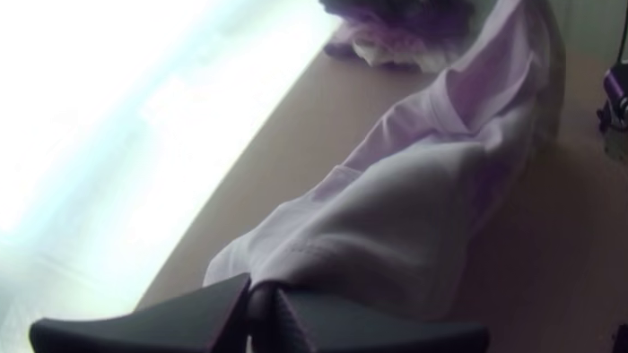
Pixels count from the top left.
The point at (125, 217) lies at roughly 0.534 m from the camera.
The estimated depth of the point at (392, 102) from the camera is 0.543 m.
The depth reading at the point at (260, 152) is 0.567 m.
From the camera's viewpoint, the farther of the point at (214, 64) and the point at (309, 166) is the point at (214, 64).
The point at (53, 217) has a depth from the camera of 0.406 m.
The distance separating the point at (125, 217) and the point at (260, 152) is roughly 0.306 m.
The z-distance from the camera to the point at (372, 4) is 0.467 m.
